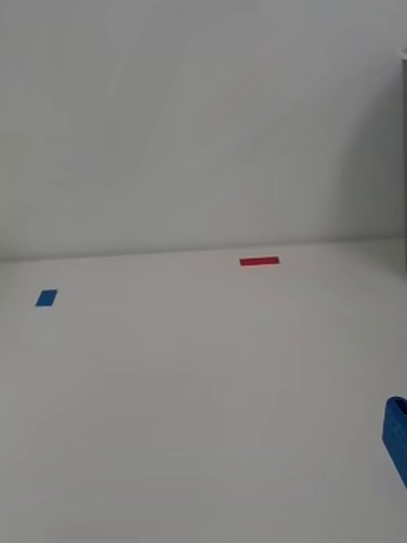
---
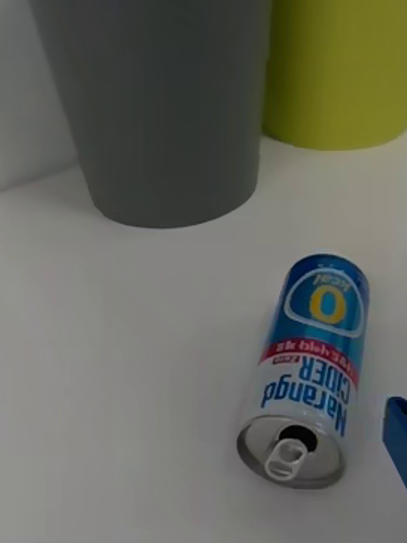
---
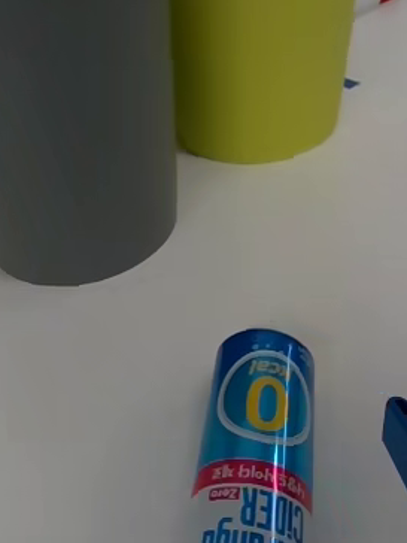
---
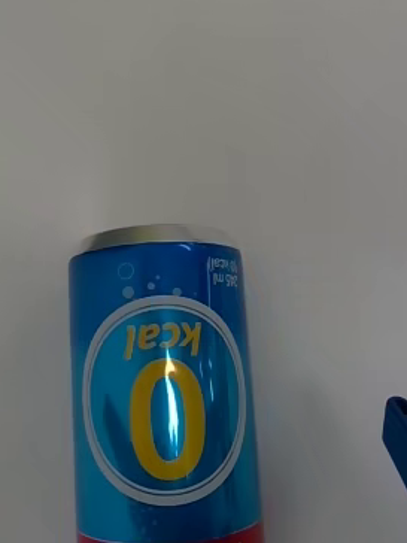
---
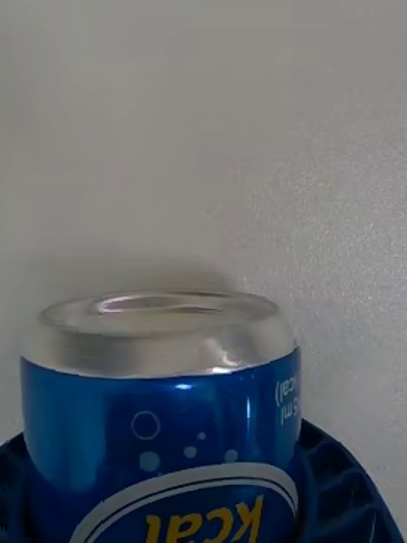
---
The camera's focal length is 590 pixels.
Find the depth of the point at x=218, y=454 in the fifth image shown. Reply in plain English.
Roughly 3.7 inches from the viewpoint.
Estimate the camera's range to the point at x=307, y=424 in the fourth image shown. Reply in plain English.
Maybe 7.5 inches.
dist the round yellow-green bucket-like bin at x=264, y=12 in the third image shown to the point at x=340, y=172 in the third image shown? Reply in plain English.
Around 5.9 inches, point to point.
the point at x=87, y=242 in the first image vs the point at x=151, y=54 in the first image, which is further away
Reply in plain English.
I think the point at x=87, y=242 in the first image.
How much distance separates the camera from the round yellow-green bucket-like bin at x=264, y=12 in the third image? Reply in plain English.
I'd say 17.3 inches.
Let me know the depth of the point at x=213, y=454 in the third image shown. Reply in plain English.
Estimated at 10.2 inches.
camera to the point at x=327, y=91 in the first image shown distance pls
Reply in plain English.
It's about 25.6 inches away.
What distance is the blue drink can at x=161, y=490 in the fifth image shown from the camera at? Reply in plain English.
Depth: 3.7 inches.
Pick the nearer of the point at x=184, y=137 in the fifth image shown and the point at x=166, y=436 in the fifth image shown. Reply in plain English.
That would be the point at x=166, y=436 in the fifth image shown.
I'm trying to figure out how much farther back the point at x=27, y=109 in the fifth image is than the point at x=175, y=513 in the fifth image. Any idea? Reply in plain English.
Just about 1.8 inches.
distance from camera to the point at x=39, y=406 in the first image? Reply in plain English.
The depth is 18.8 inches.
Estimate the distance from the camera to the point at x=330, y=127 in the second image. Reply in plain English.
22.7 inches or so.
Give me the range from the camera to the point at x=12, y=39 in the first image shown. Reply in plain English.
It's 24.2 inches away.
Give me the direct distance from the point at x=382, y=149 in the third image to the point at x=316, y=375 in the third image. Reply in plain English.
I'd say 10.7 inches.
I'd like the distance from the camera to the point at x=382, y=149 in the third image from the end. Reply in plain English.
I'd say 21.0 inches.
